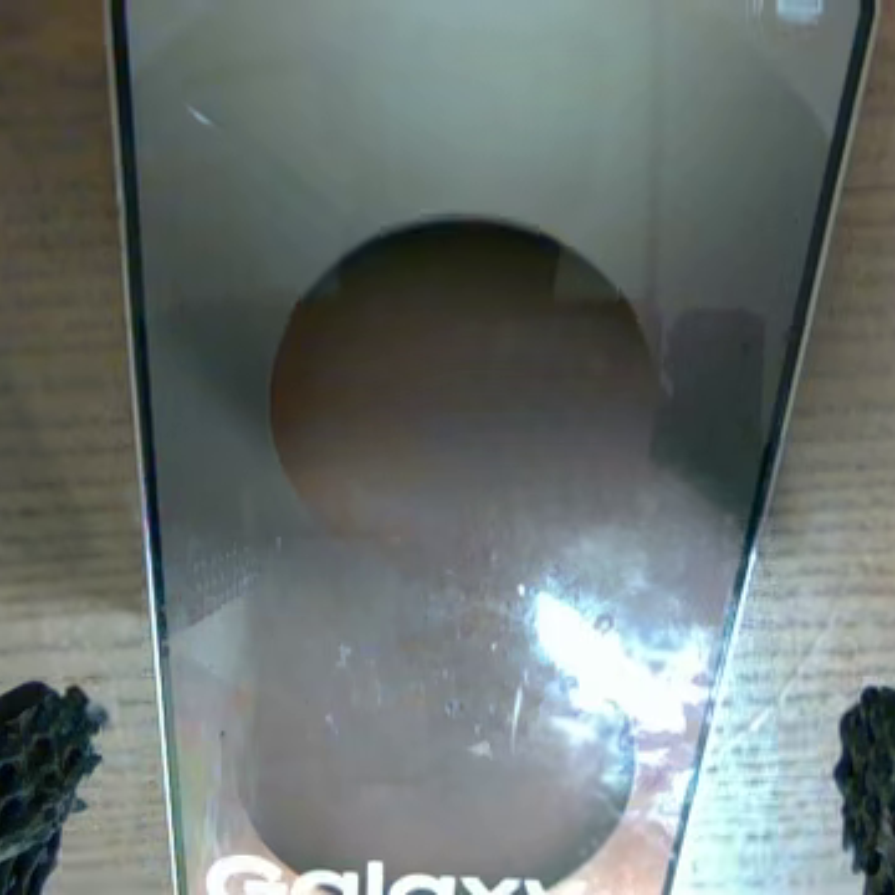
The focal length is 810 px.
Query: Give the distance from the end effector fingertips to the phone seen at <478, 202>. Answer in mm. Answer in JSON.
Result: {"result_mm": 62}
